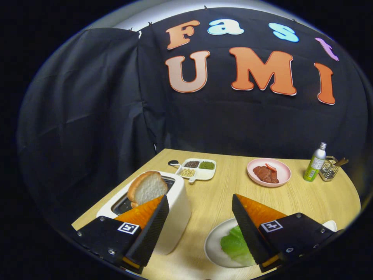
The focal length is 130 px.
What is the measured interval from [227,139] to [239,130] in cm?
10.6

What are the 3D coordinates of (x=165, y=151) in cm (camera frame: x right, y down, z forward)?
(-13.6, 8.5, 80.0)

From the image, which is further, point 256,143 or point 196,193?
point 256,143

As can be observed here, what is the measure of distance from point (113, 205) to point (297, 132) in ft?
2.888

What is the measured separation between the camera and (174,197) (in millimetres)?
214

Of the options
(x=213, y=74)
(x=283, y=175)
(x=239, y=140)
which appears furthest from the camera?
(x=239, y=140)

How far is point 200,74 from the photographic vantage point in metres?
0.685

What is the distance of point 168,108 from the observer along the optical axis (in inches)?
36.99

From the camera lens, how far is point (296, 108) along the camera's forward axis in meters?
0.487

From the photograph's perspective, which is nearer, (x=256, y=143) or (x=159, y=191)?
(x=159, y=191)

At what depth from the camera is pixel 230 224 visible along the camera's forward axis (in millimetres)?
249

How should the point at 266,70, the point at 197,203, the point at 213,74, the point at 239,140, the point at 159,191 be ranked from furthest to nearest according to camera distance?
the point at 239,140 > the point at 213,74 > the point at 266,70 > the point at 197,203 > the point at 159,191

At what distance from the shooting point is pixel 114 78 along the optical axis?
671 mm

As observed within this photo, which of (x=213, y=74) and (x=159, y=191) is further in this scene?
(x=213, y=74)

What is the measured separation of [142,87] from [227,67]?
0.635m

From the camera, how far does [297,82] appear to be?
1.349 feet

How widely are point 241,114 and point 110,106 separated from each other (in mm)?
832

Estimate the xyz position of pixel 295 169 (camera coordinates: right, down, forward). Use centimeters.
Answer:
(53.5, 16.5, 44.0)

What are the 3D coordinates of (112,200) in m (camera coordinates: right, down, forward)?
(-0.146, 0.127, 0.186)

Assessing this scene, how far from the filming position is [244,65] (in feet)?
1.750

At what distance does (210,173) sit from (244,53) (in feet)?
2.463

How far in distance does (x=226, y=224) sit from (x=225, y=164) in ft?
1.239

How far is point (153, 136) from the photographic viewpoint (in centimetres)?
104.0
